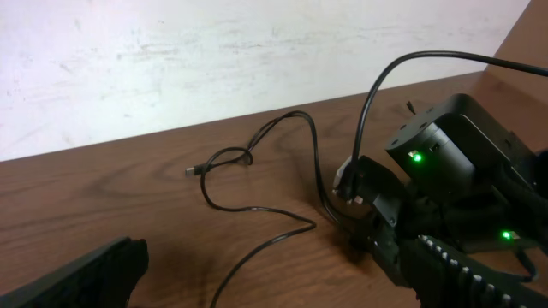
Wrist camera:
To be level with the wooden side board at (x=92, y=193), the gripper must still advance ten inches.
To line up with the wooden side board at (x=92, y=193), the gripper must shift left.
